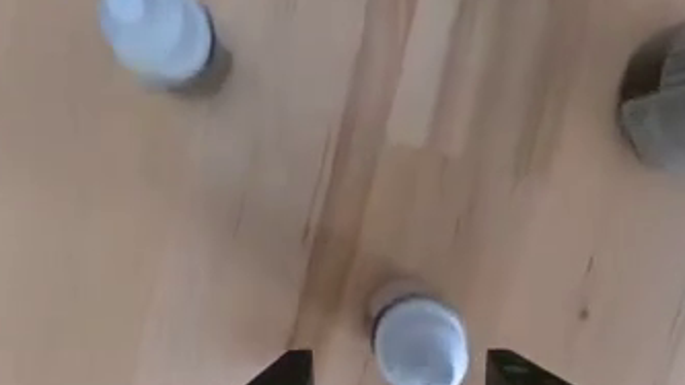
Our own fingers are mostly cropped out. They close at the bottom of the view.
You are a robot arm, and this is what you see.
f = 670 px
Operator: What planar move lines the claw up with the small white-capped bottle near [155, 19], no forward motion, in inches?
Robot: 1.6 left; 2.1 up
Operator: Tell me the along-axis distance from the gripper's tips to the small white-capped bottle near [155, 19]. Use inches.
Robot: 0.8
